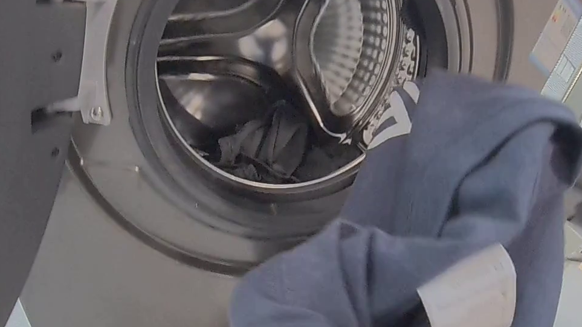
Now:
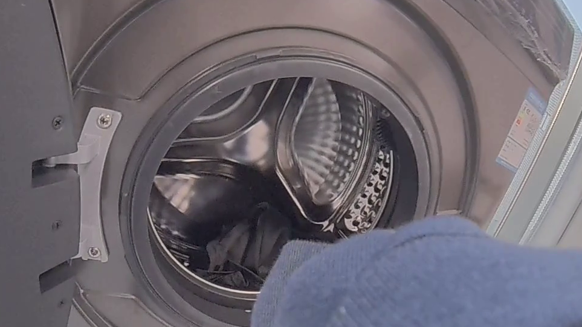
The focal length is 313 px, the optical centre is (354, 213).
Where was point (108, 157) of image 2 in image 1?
[118, 5]
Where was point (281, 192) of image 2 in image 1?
[298, 97]
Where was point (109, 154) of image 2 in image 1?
[119, 3]
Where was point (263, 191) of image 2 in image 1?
[280, 92]
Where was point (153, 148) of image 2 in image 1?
out of view
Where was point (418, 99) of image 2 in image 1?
out of view
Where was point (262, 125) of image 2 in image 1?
[279, 25]
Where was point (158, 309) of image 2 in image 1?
[163, 185]
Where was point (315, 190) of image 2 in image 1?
[333, 101]
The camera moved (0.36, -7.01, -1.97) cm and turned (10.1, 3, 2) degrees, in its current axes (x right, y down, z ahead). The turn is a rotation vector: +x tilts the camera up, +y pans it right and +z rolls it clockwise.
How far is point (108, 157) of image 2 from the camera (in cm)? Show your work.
Same point in image 1: (118, 5)
Lens distortion: too large to triangulate
Depth by eye ≈ 20.1 cm
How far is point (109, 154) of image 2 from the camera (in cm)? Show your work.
Same point in image 1: (119, 3)
Lens distortion: too large to triangulate
Depth by eye ≈ 20.1 cm
